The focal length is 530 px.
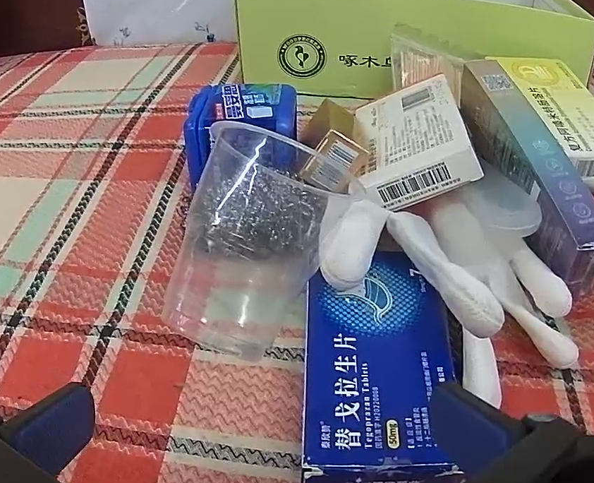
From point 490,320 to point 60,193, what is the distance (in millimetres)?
259

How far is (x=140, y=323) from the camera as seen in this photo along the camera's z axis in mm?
227

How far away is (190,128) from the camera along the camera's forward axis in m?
0.265

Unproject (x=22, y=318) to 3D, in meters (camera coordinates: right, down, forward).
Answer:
(-0.130, 0.036, 0.224)

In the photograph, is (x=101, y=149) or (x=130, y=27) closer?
(x=101, y=149)

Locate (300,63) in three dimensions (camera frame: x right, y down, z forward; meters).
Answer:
(0.004, -0.133, 0.377)

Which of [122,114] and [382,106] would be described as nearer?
[382,106]

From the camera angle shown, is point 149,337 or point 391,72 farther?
point 391,72

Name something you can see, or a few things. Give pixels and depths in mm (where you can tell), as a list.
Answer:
- white fabric glove [466,240]: 233 mm
- steel wool scourer [247,233]
- open-topped light-green cardboard box [410,21]: 345 mm
- long blue cardboard tablet carton [374,381]: 182 mm

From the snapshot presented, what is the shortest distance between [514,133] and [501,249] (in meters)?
0.060

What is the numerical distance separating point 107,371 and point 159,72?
31.3cm

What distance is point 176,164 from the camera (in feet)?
1.073

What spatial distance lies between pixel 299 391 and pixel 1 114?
0.359 meters

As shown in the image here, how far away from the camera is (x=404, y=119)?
29.6cm

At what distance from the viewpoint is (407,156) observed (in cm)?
25.9

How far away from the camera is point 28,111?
1.280 ft

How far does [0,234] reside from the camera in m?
0.273

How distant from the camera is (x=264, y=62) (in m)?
0.378
